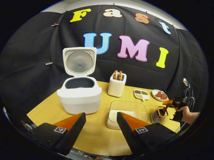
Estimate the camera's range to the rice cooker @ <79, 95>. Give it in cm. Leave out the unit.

27.9

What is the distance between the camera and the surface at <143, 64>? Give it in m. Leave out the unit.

0.695

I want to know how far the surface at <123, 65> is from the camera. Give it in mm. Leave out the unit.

745

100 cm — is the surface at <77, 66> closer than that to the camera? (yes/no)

yes

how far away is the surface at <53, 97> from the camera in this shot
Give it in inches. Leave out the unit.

17.5

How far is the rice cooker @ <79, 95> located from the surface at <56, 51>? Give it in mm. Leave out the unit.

842

